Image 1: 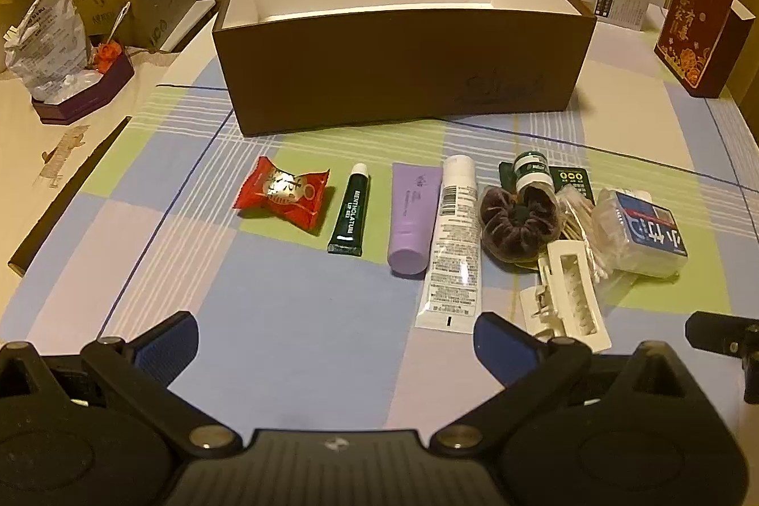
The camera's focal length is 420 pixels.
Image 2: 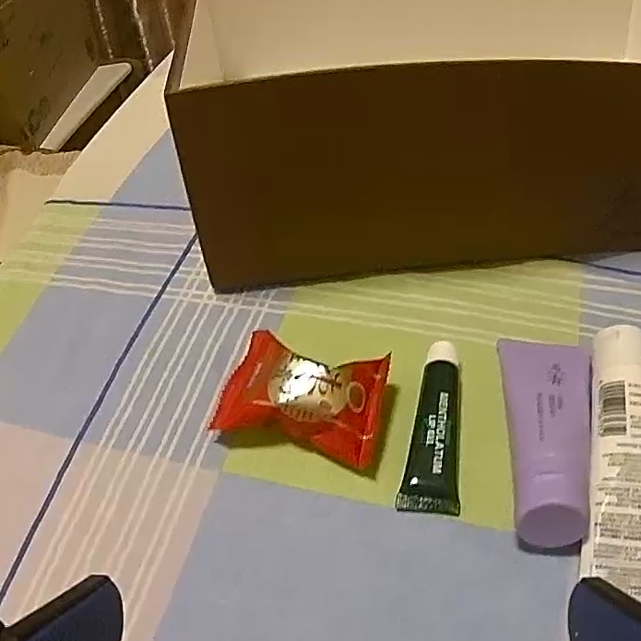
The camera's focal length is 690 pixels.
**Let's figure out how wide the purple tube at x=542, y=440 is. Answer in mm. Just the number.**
33

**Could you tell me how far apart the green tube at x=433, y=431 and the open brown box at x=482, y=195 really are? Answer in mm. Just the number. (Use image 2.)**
128

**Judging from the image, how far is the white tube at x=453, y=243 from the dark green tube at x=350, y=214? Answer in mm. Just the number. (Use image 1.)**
82

